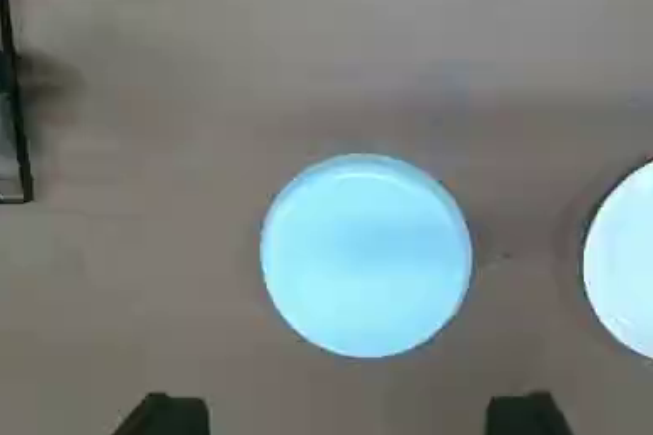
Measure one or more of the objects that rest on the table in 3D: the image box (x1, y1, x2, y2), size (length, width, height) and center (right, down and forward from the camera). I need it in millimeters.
- light blue plate: [260, 155, 472, 357], [172, 171, 35], [33, 34, 550] mm

